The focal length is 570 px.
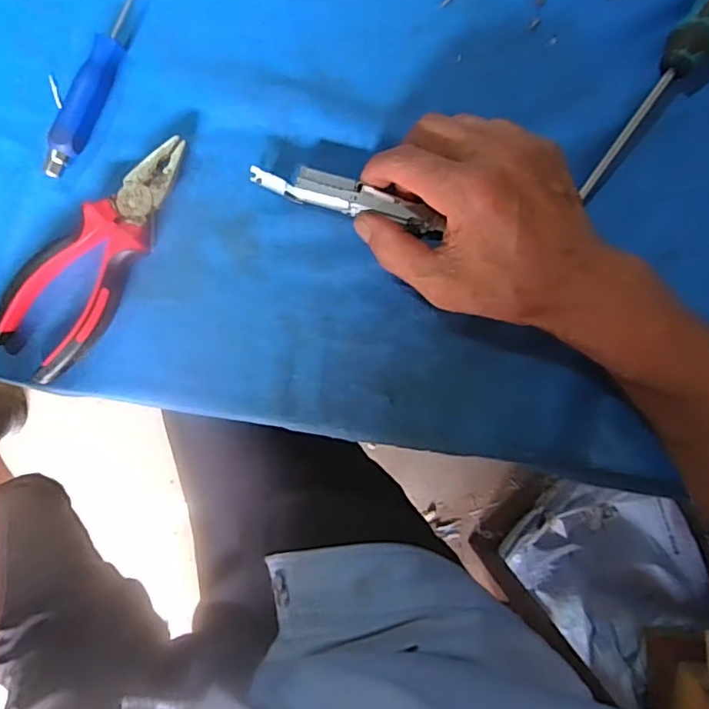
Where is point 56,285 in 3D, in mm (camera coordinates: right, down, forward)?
(-183, -44, 334)

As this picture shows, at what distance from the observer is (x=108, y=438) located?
3.335ft

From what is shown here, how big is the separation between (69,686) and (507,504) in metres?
0.662

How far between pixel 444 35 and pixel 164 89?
0.180 meters

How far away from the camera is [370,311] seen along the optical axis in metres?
0.339

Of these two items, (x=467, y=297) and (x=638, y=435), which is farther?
(x=638, y=435)

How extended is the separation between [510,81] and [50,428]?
3.015ft

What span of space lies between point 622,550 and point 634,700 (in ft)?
0.628

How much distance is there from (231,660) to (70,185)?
0.385 metres

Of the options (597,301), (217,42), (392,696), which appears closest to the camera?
(597,301)

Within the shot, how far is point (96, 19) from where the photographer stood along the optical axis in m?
0.326

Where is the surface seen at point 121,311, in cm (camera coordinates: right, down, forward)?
(-14.2, -2.9, 33.5)

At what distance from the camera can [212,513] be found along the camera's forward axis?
51.1 centimetres

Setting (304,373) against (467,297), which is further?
(304,373)

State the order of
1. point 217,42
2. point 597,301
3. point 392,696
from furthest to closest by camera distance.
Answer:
point 392,696 → point 217,42 → point 597,301

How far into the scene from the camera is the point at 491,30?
1.119ft

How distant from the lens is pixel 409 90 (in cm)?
33.6

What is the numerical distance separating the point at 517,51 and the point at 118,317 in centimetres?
29.7

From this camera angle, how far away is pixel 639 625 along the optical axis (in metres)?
0.977

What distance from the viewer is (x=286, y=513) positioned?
48.9 cm

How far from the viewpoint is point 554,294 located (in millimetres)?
293

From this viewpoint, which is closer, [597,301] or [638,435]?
[597,301]

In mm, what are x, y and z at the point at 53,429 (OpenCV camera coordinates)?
(-514, 118, 964)
